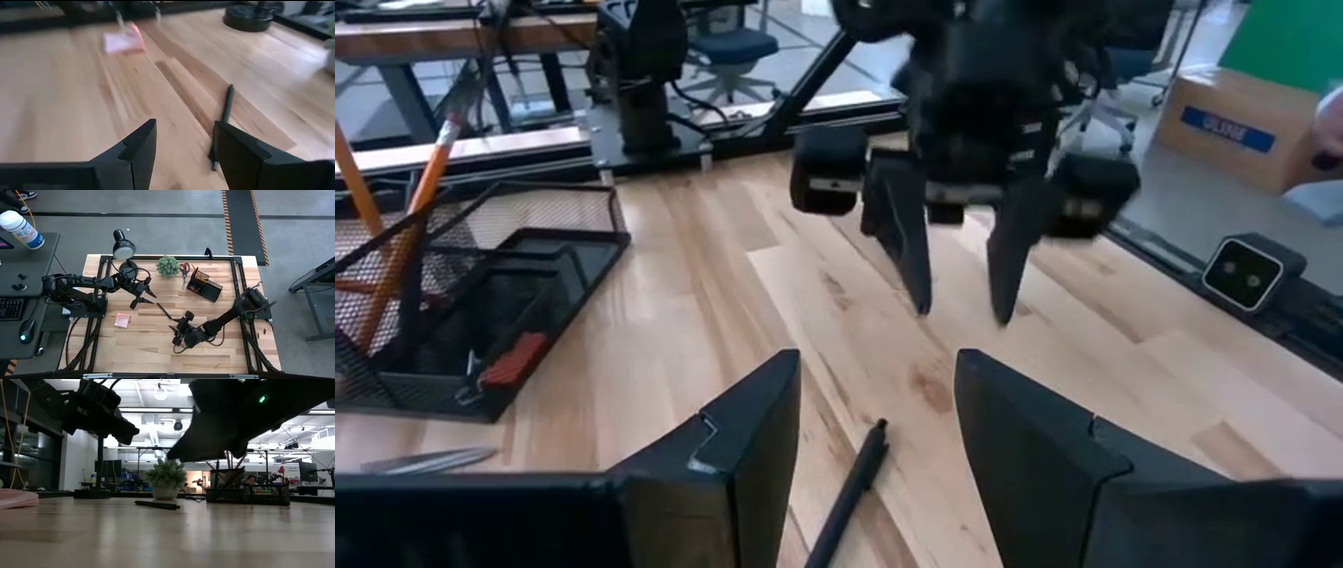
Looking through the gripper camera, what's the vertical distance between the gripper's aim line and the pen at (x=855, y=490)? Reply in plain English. Move 0.133 m down.
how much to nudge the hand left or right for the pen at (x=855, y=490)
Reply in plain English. I'd say 0.004 m left.
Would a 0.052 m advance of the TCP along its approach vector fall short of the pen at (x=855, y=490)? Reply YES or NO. YES
